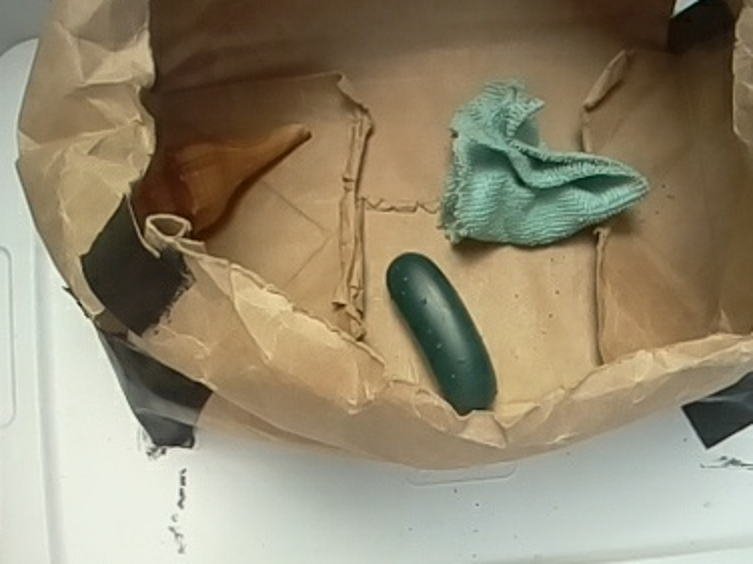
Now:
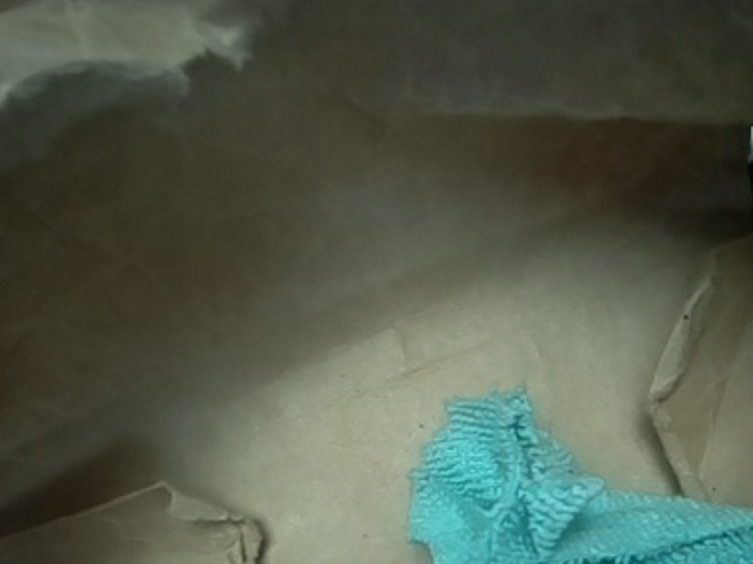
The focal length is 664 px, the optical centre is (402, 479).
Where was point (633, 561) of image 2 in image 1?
[547, 161]
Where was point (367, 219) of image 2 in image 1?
out of view
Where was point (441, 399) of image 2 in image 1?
[482, 88]
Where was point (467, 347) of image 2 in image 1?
[503, 68]
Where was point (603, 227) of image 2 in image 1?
[590, 31]
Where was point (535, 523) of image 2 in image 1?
[509, 118]
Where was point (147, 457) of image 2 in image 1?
[323, 72]
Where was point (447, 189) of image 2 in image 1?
out of view
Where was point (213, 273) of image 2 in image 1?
out of view
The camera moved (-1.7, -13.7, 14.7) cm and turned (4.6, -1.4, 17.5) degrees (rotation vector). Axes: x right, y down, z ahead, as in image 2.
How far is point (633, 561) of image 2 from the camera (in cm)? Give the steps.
In image 1: (547, 161)
Lens distortion: small
Without the rotation = (547, 161) rotated by (-4.6, 1.4, -17.5) degrees = (467, 193)
Disparity in y = 193 − 561 = -368 px
Pixels from centre = 193 − 479 = -286 px
Depth = (focal length × move down − pixels from centre × move ahead) ÷ disparity = (664 × (-13.7) − (-286) × 14.7) ÷ (-368) = (-9096.8 − (-4204.2)) ÷ (-368) = -4892.6 ÷ (-368) = 13.3 cm
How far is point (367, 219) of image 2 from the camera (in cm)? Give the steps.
In image 1: out of view, so can't triangulate
Depth by eye ≈ 14.4 cm
